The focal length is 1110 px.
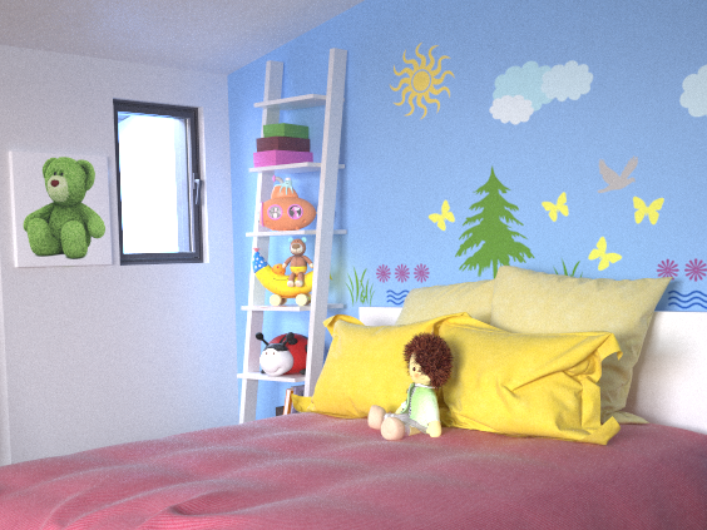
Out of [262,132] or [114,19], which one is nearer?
[114,19]

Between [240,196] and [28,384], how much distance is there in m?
1.34

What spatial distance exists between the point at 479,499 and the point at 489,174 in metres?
1.83

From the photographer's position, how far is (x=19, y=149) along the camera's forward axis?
4.27m

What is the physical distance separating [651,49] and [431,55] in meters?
0.90

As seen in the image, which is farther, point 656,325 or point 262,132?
point 262,132

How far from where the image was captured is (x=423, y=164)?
4.38 m

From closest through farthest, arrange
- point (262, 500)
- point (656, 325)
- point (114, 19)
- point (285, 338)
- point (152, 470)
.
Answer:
point (262, 500), point (152, 470), point (656, 325), point (114, 19), point (285, 338)

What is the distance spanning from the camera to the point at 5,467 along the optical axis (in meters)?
3.02

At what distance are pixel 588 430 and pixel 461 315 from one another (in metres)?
0.62

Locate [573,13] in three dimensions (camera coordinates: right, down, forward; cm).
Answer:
(76, -86, 395)

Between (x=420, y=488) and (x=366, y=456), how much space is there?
1.38 ft

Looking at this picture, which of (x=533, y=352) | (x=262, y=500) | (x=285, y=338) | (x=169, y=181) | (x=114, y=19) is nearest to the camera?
(x=262, y=500)

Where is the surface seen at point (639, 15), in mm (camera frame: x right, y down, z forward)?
(946, -820, 3791)

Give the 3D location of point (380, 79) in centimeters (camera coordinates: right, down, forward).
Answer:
(11, -74, 452)

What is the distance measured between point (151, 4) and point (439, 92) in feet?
3.70

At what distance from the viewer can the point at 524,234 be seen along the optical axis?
4.09 meters

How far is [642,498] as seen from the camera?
2.98m

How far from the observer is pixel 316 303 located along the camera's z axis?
445cm

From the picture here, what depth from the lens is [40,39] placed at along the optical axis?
4252 millimetres

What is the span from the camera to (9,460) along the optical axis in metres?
4.21

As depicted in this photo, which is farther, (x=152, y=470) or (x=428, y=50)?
(x=428, y=50)

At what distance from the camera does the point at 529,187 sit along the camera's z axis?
4.07 meters
